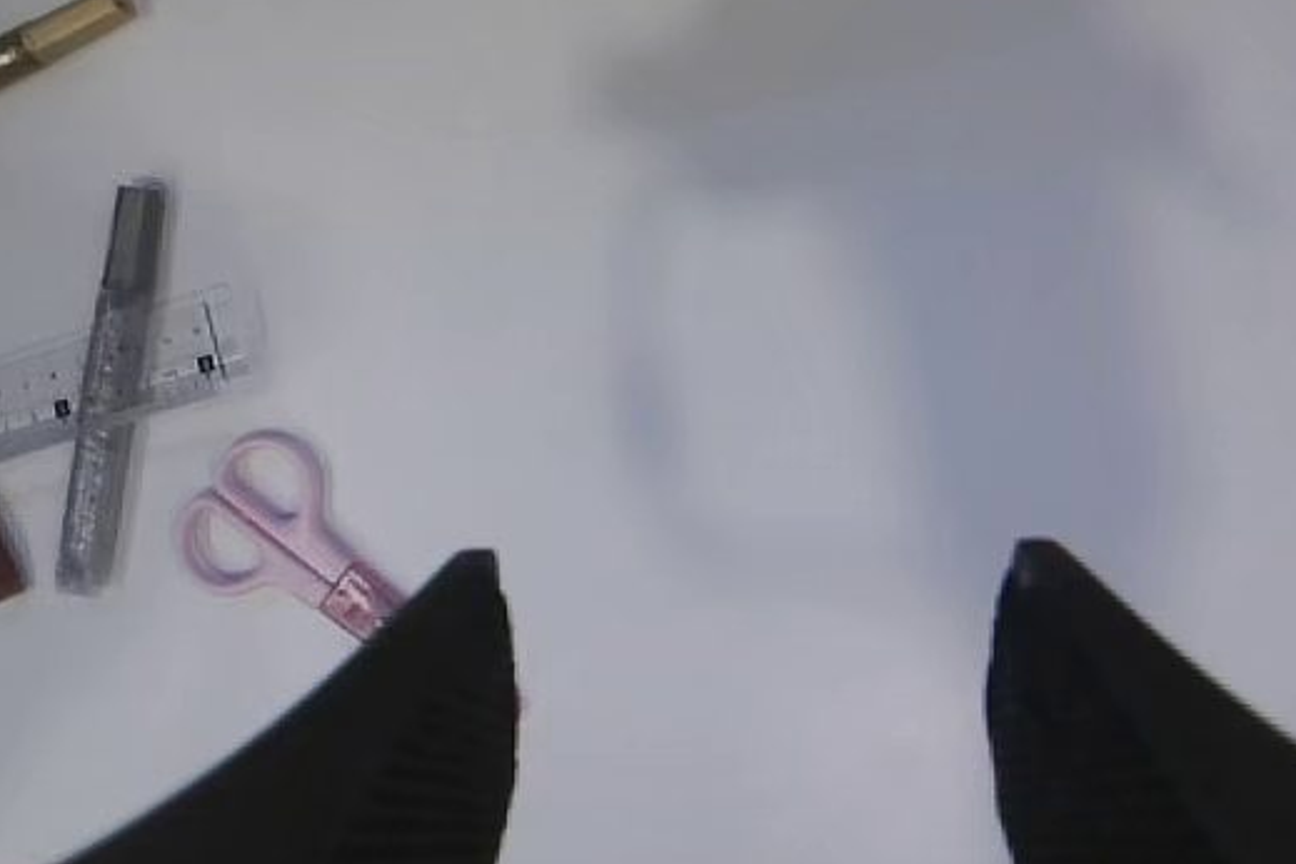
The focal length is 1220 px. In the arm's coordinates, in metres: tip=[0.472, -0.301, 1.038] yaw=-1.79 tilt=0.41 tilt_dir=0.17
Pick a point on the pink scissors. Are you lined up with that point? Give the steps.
Pink scissors: at (263, 533)
Where the gripper would land: (860, 364)
Error right in the image ≈ -0.188 m
Error up in the image ≈ -0.055 m
Image right, in the arm's axes = (cos(yaw), sin(yaw)) = (cos(-1.79), sin(-1.79)) = (-0.217, -0.976)
Image up, in the arm's axes = (-sin(yaw), cos(yaw)) = (0.976, -0.217)
Move = error right × image right + error up × image up = -0.188 × (-0.217, -0.976) + (-0.055) × (0.976, -0.217) = (-0.013, 0.195) m
Target = tip + move = (0.472, -0.301) + (-0.013, 0.195) = (0.459, -0.106) m
Distance to move = √((-0.013)² + 0.195²) = 0.195 m
Lined up (within 0.02 m)? 0.195 ≥ 0.02, so no
